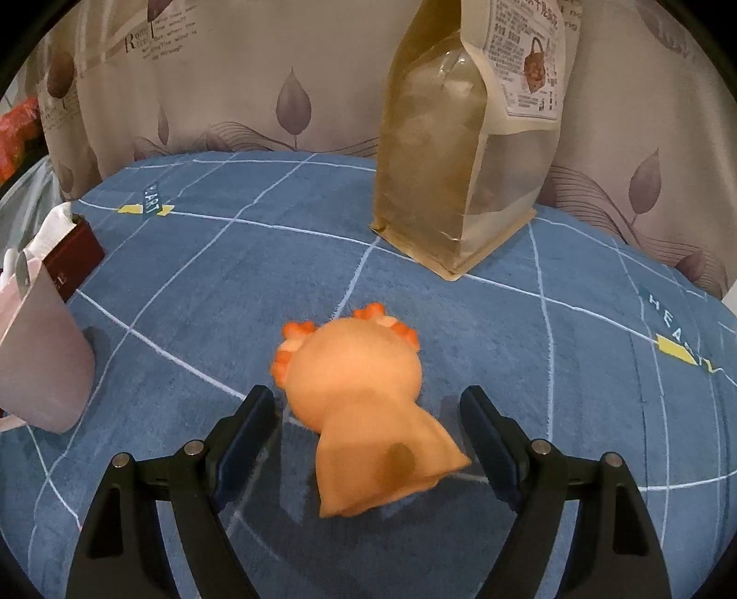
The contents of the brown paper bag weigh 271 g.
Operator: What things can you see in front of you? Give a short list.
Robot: Orange toy, brown paper bag, blue cloth, pink container, leaf-patterned backdrop, black gripper fingers
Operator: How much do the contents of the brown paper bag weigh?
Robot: 271 g
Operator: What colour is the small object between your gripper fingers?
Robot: Orange
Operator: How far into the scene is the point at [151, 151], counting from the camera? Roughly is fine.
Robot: 37 cm
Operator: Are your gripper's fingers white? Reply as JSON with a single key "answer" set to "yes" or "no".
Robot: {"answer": "no"}
